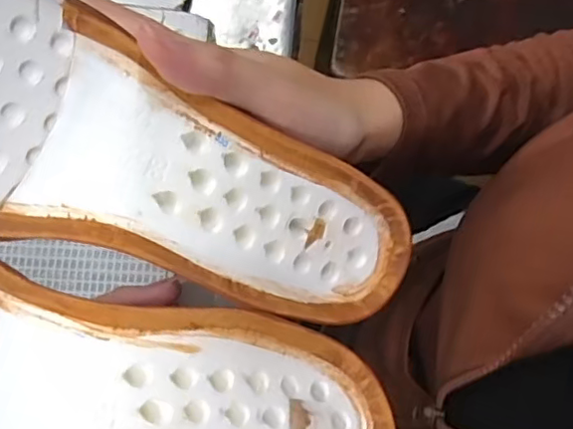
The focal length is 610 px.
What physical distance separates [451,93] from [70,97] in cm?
18.4

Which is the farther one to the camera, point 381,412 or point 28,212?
point 381,412

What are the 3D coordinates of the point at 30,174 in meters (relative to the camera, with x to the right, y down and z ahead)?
(-0.094, -0.015, 0.211)

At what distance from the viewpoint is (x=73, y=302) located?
0.212 m

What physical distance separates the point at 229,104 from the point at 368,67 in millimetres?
547

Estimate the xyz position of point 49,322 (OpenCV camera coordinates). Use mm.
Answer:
(-86, 39, 209)

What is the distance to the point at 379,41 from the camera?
0.751m

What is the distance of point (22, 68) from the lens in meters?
0.201

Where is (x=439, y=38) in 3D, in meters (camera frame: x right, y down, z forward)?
(0.179, -0.212, 0.763)

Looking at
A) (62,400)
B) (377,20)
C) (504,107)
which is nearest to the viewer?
(62,400)

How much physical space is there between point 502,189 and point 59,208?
18.6 centimetres

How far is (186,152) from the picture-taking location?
0.738ft

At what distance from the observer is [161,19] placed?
1.424ft

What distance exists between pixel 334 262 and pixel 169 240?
7.4 cm

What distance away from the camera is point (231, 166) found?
0.230 metres

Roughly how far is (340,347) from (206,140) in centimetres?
9.9

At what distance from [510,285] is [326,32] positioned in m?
1.214

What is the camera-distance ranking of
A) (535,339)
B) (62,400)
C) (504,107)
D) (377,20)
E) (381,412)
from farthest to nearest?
(377,20) > (504,107) > (381,412) > (535,339) > (62,400)

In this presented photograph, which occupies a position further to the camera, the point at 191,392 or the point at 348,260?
the point at 348,260

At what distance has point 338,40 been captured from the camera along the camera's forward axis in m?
0.740

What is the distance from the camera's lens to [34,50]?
0.202 meters

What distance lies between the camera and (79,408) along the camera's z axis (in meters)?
0.202
